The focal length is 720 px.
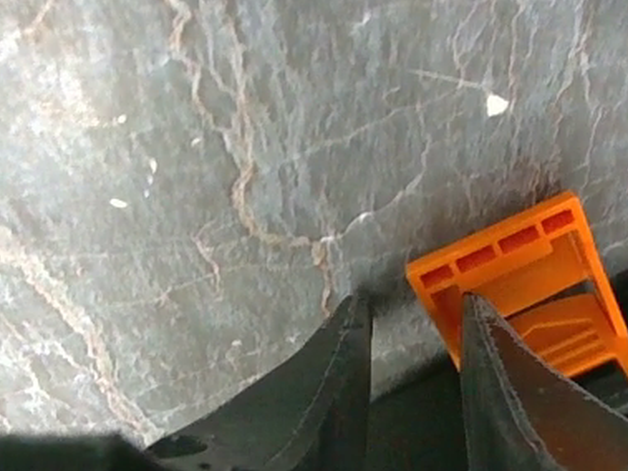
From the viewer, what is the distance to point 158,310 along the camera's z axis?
143 mm

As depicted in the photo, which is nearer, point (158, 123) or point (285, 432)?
point (285, 432)

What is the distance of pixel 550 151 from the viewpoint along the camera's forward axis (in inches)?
5.23

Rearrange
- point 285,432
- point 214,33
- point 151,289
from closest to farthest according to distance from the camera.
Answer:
point 285,432 → point 214,33 → point 151,289

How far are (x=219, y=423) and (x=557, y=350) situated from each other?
86 mm

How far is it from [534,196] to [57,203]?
0.286ft

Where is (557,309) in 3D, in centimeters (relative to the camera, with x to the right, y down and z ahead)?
(5.2, 1.6, 14.6)

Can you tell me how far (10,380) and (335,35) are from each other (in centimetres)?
9.4

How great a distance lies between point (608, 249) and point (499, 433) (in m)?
0.095

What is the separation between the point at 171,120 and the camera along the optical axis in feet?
0.379

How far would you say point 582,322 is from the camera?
0.470 ft

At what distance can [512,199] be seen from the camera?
139 mm

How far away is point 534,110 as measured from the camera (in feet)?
0.410

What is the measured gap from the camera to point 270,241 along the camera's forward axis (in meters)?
0.136

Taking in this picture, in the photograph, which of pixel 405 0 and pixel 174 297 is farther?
pixel 174 297

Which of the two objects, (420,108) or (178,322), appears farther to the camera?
(178,322)

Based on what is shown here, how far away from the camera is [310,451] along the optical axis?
71mm

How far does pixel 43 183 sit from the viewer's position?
0.120m

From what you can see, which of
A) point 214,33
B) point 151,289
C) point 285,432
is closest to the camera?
point 285,432

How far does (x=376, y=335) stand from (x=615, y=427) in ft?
0.289

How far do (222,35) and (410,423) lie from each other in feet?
0.310

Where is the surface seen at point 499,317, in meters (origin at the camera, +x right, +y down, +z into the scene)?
(0.033, 0.014, 0.122)

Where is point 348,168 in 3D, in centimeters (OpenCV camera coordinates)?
(0.7, -1.2, 12.7)
